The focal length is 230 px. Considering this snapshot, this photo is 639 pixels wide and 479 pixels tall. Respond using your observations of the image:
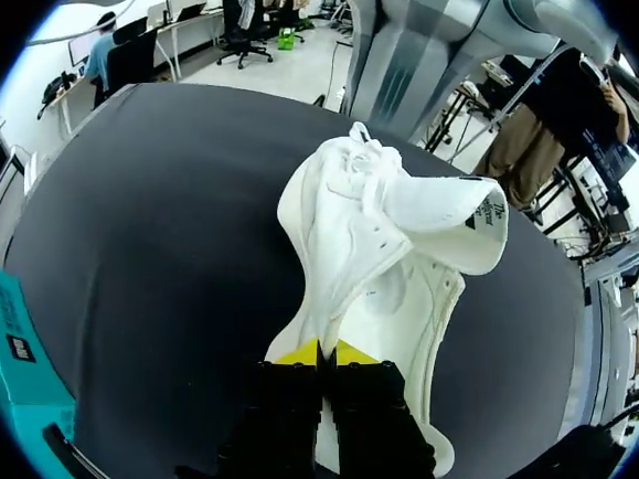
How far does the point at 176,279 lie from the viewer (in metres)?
0.234

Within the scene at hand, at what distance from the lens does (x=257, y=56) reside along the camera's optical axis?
2234mm

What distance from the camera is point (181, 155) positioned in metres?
0.323

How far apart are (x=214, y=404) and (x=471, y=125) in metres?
3.179

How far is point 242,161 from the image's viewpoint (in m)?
0.327

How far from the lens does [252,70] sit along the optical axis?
1993 millimetres

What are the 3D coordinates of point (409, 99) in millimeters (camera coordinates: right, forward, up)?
(264, 568, 421)

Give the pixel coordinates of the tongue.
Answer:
(451, 219)

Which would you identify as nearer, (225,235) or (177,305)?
(177,305)

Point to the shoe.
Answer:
[351,234]

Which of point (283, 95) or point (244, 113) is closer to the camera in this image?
point (244, 113)

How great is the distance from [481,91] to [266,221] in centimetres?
408.2

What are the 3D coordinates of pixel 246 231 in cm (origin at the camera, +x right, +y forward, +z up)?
(-8.9, 27.5, 1.1)

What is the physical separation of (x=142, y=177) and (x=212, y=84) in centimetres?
224.7

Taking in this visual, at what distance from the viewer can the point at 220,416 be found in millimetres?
172

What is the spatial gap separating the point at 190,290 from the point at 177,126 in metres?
0.338

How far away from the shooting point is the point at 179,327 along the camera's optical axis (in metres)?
0.210

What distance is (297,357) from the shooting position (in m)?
0.097

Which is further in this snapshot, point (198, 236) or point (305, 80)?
point (305, 80)
